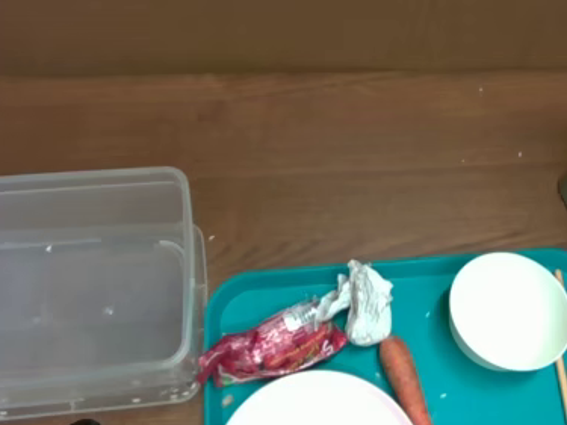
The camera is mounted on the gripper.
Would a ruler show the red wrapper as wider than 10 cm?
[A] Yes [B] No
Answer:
[B] No
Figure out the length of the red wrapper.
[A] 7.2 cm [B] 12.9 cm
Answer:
[B] 12.9 cm
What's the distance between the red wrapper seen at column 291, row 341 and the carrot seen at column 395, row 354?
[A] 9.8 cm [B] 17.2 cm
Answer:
[A] 9.8 cm
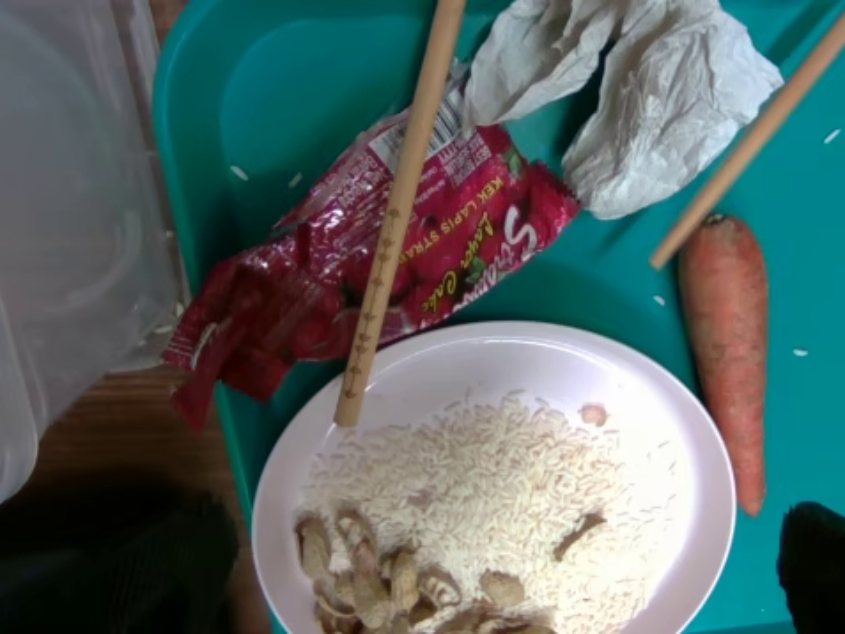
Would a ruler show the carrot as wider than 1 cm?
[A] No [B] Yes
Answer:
[B] Yes
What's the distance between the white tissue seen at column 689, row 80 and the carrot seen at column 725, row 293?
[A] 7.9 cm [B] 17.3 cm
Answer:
[A] 7.9 cm
